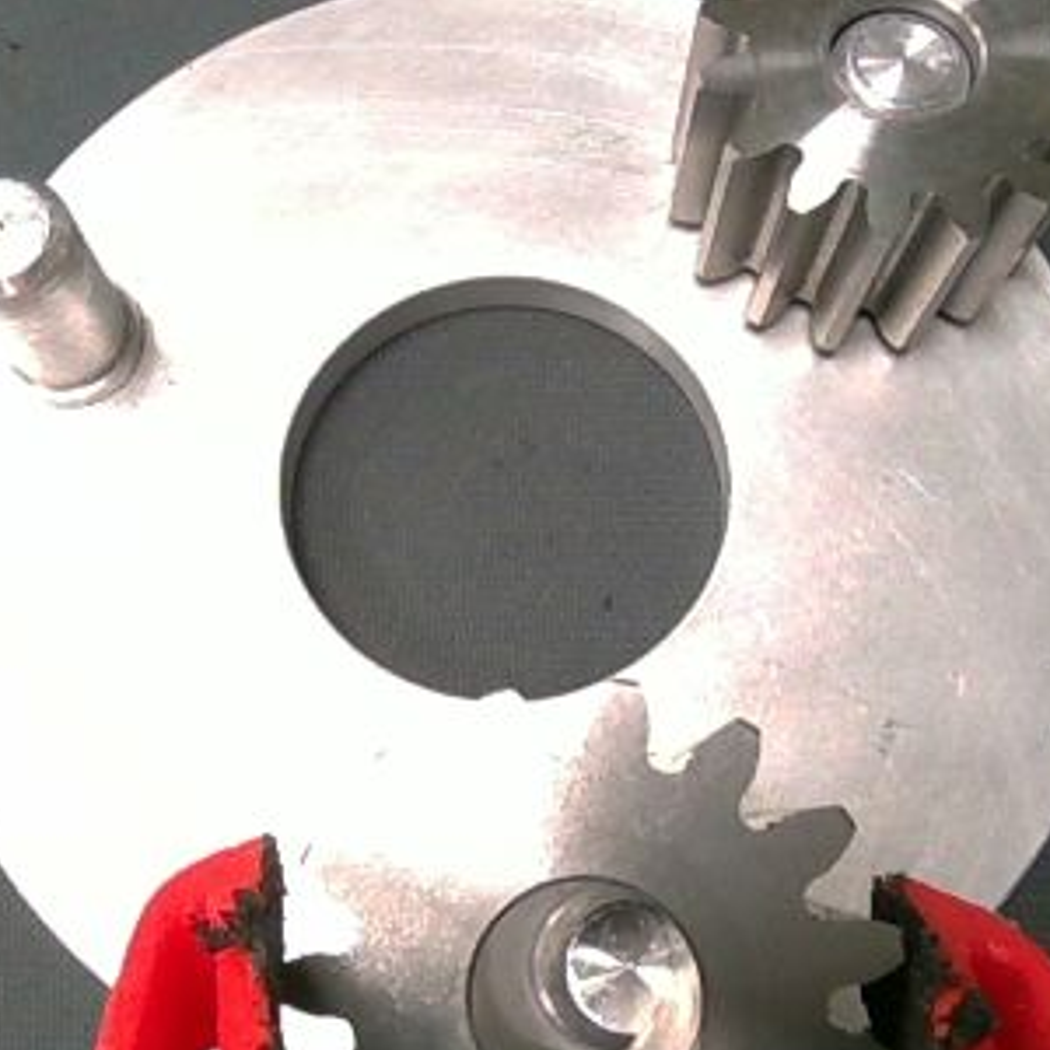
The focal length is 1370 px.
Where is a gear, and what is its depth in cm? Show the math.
Pixel: (890, 120)
Edge pixels: (710, 1), (1042, 229)
Span in pixels = √((1042 - 710)² + (229 - 1)²) = 403 px
True span ≈ 3.9 cm
Distance = focal length · true span / span in pixels = 1370 · 3.9 / 403 = 13.3 cm
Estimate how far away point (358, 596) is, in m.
0.15
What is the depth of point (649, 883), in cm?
8.6
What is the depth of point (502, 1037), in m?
0.09
